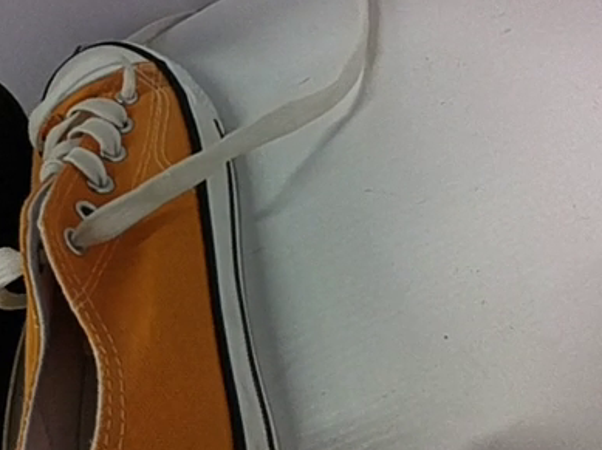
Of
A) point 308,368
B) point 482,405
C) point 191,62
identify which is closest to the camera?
point 482,405

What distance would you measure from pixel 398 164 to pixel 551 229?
60 millimetres

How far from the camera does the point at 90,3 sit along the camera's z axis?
1.001ft

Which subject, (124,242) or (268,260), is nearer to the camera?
(124,242)

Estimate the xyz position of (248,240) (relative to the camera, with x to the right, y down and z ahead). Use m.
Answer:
(-0.020, 0.006, 0.199)

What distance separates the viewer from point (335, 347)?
0.16 metres

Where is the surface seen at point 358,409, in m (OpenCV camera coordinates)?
(0.018, 0.054, 0.150)

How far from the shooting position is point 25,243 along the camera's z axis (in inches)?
5.68

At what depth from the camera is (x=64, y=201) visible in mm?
154

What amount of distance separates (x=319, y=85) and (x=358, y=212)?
71 mm

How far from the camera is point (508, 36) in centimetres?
20.4

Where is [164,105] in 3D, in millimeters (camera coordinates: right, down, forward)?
(-54, -49, 207)

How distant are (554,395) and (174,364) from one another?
10.5 centimetres

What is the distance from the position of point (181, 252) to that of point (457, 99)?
0.12 m

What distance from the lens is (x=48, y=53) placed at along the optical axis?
0.32 m

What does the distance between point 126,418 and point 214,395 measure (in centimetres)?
2.8

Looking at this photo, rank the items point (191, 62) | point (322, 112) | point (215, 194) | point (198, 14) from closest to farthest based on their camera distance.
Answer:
point (215, 194)
point (322, 112)
point (191, 62)
point (198, 14)

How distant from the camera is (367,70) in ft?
0.73

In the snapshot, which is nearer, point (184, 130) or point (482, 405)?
point (482, 405)

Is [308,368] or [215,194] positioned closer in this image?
[308,368]

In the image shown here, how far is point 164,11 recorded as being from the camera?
32.4cm

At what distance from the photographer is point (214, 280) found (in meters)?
0.17

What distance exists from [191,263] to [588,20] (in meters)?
0.19
